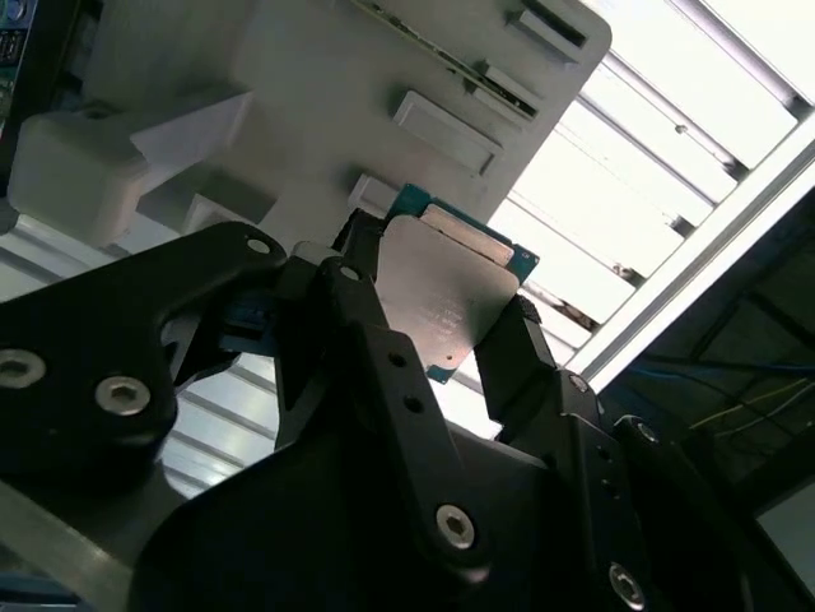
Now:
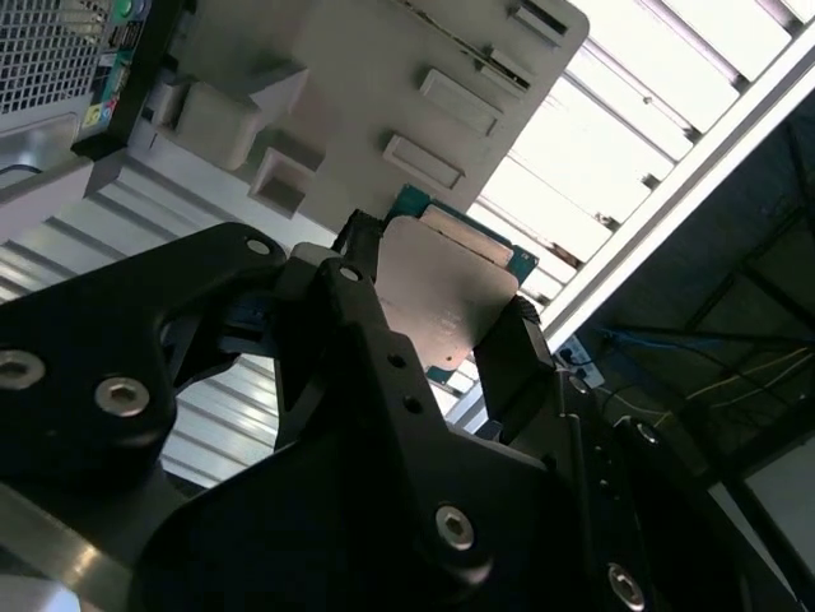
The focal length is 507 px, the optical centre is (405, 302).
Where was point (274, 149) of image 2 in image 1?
[202, 196]
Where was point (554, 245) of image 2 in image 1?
[565, 303]
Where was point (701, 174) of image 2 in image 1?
[746, 217]
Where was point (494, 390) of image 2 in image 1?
on the gripper
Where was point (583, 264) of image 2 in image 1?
[599, 326]
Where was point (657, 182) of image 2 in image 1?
[692, 229]
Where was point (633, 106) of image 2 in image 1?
[663, 136]
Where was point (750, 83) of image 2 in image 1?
[810, 108]
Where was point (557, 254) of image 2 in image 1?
[568, 313]
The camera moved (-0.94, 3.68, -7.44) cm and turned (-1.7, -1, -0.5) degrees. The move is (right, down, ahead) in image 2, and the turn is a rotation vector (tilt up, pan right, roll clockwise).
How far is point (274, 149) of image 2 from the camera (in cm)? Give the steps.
Match in image 1: (202, 196)
Lens distortion: small
Corrected for the turn = (202, 196) rotated by (1.7, 1, 0.5) degrees = (212, 179)
Shift in x = 212 − 274 = -62 px
Pixels from centre = 212 − 405 = -193 px
Depth = (focal length × move right − pixels from centre × move ahead) ÷ shift = (507 × (-0.94) − (-193) × (-7.44)) ÷ (-62) = (-476.58 − 1435.92) ÷ (-62) = -1912.5 ÷ (-62) = 30.8 cm
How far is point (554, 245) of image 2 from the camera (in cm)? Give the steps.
Match in image 1: (565, 303)
Lens distortion: small
Corrected for the turn = (565, 303) rotated by (1.7, 1, 0.5) degrees = (575, 289)
Shift in y = 289 − 245 = 44 px
Pixels from centre = 289 − 302 = -13 px
Depth = (focal length × move down − pixels from centre × move ahead) ÷ shift = (507 × 3.68 − (-13) × (-7.44)) ÷ 44 = (1865.76 − 96.72) ÷ 44 = 1769.04 ÷ 44 = 40.2 cm
